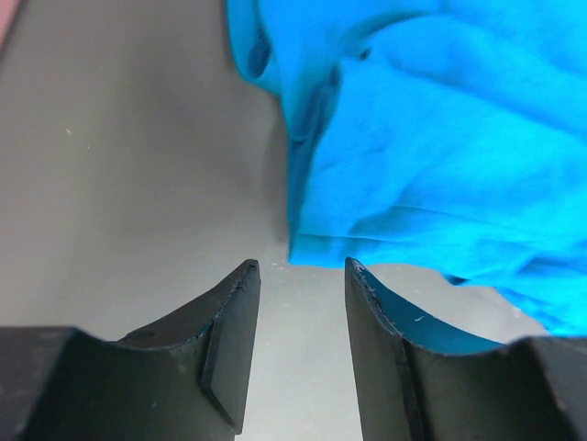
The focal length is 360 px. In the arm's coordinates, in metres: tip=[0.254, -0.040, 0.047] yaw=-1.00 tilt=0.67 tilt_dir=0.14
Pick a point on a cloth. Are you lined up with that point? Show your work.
Cloth: pixel (435, 115)
Where the gripper would land if it went straight down: (286, 249)
Gap right in the picture ≈ 0.056 m
Gap up in the picture ≈ 0.060 m
Picture right, in the arm's axes = (cos(yaw), sin(yaw)) = (cos(-1.00), sin(-1.00)) = (0.540, -0.841)
Picture up, in the arm's axes = (-sin(yaw), cos(yaw)) = (0.841, 0.540)
Move = gap right × picture right + gap up × picture up = 0.056 × (0.540, -0.841) + 0.060 × (0.841, 0.540) = (0.081, -0.015) m
Target = tip + move = (0.254, -0.040) + (0.081, -0.015) = (0.335, -0.055) m
Distance to move = √(0.081² + (-0.015)²) = 0.082 m
Lined up (within 0.02 m)? 0.082 ≥ 0.02, so no
